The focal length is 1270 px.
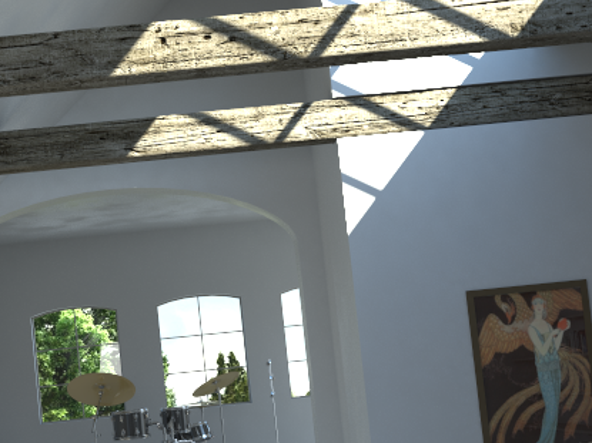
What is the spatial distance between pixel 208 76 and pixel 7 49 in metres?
0.93

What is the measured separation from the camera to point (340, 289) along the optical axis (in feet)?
27.1

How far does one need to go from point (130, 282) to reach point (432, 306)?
6784 millimetres

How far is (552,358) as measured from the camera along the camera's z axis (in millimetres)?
7703

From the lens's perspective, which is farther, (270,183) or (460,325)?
(270,183)

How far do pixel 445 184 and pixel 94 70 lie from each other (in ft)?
9.23

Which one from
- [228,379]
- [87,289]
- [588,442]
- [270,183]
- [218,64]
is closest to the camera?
[218,64]

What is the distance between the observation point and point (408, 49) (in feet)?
19.1

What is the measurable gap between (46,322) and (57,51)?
858 cm

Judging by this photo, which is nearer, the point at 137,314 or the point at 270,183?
the point at 270,183

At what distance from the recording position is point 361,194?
304 inches

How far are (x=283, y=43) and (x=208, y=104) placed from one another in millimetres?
3279

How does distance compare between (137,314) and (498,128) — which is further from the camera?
(137,314)

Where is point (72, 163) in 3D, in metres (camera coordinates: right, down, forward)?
(-1.36, -0.36, 7.62)

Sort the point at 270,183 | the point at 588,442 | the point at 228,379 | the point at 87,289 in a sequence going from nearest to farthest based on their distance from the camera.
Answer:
the point at 588,442 < the point at 270,183 < the point at 228,379 < the point at 87,289

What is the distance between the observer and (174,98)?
354 inches

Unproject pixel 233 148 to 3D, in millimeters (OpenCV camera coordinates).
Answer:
(-387, -443, 7755)

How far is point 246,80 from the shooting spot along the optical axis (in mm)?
9055

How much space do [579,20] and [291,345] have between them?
8.60 meters

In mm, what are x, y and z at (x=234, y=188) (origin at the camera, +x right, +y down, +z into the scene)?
(-436, -230, 8947)

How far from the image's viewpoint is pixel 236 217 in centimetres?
1365

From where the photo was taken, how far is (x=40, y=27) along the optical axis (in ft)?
22.7

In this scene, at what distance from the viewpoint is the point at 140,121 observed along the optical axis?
768 cm
